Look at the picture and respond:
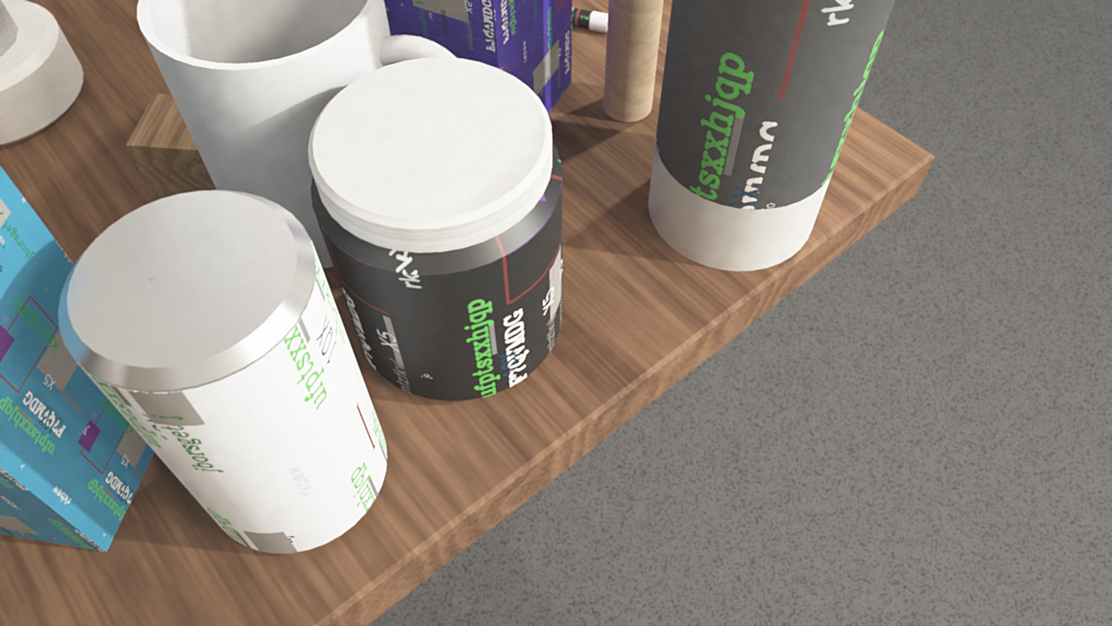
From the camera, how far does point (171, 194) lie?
401mm

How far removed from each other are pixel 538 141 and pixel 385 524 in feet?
0.484

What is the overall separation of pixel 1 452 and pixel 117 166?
20.9cm

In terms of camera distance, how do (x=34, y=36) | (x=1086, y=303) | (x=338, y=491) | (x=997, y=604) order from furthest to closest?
(x=1086, y=303)
(x=997, y=604)
(x=34, y=36)
(x=338, y=491)

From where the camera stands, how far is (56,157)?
0.420 meters

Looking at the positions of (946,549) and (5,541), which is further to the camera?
(946,549)

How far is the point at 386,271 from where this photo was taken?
0.270 m

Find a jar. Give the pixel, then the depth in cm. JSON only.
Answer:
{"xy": [443, 223], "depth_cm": 25.6}

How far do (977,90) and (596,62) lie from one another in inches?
44.35

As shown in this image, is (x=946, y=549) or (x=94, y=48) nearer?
(x=94, y=48)

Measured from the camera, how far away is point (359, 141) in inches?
10.79

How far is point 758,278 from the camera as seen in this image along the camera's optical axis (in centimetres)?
37.5

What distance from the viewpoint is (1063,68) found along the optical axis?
1385mm

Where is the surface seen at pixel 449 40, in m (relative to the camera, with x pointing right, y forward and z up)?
(-0.045, 0.363, 0.115)

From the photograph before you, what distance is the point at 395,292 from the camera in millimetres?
279

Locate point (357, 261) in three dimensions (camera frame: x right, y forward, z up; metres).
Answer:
(-0.063, 0.273, 0.016)

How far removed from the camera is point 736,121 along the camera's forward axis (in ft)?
1.017

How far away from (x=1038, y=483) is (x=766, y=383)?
0.319 metres
